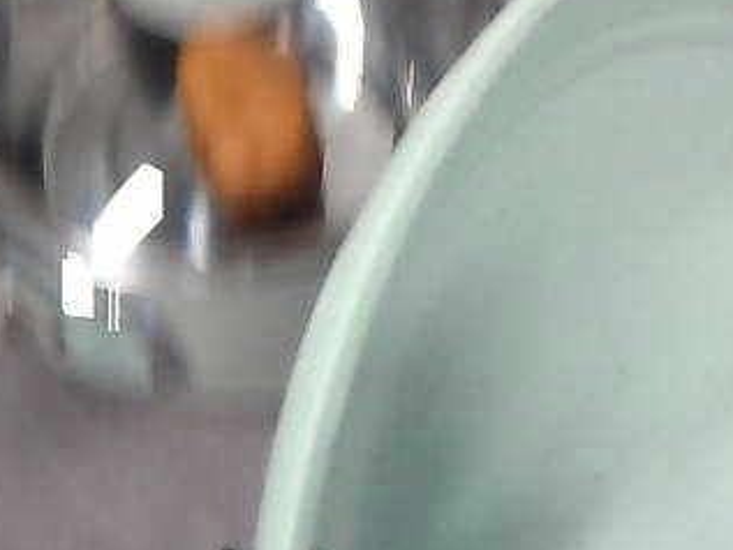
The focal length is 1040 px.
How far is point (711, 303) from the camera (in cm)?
17.2
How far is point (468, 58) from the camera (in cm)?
10.6
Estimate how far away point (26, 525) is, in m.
0.444
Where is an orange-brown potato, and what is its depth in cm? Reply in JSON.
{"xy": [246, 93], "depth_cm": 40.8}
